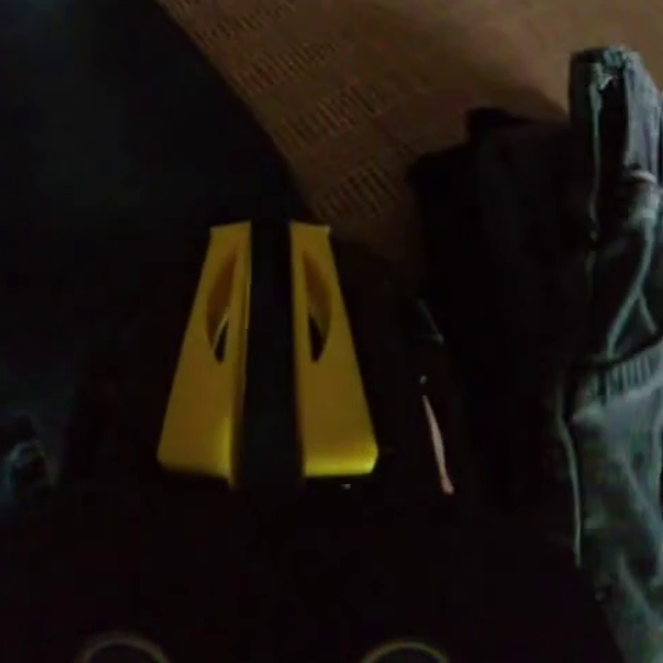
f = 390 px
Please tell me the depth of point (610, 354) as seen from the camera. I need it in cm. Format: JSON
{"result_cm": 18.0}
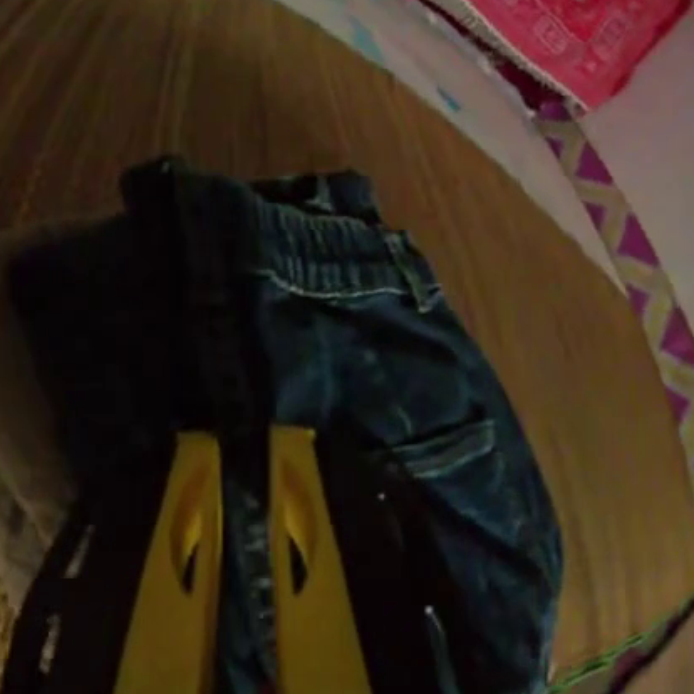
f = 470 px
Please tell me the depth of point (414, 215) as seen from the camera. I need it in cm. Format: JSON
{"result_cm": 67.0}
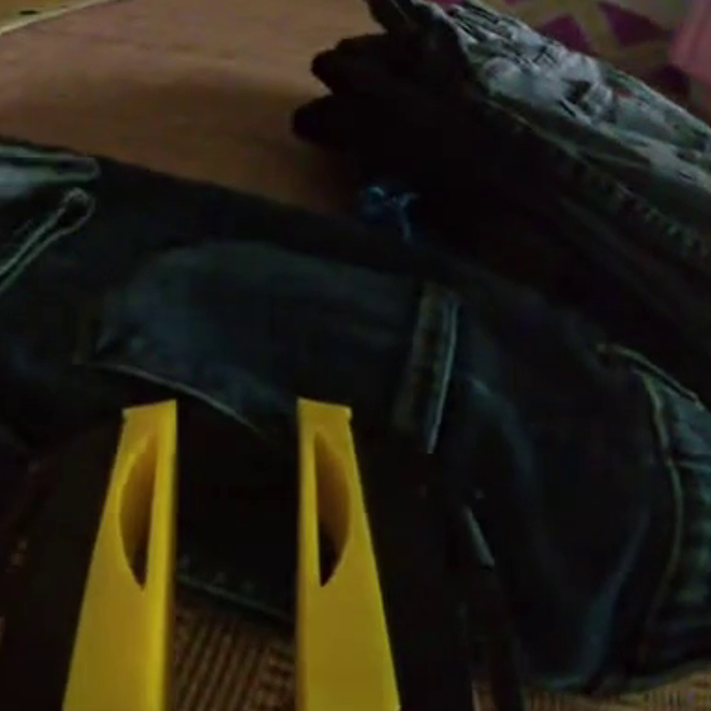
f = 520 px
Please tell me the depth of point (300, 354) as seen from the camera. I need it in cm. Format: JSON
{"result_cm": 26.3}
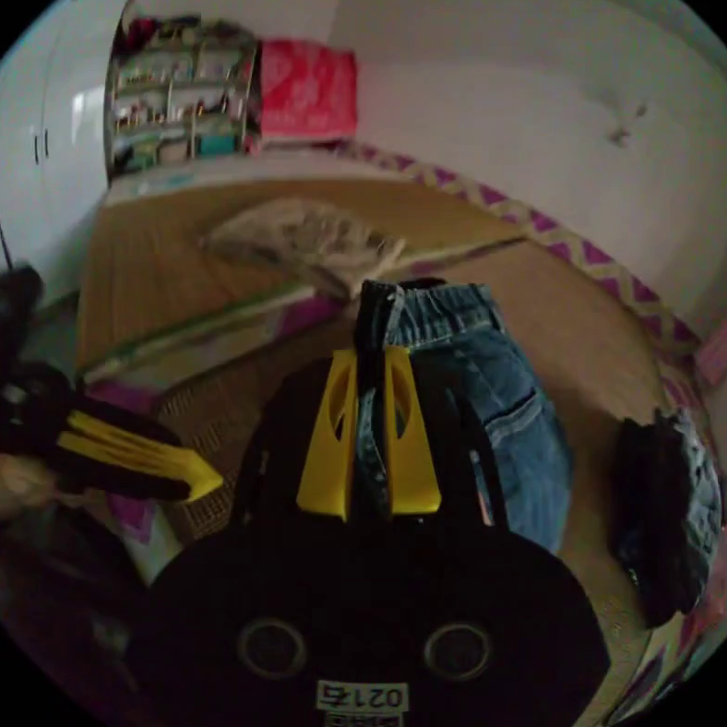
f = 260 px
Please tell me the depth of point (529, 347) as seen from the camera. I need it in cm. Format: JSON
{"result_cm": 65.7}
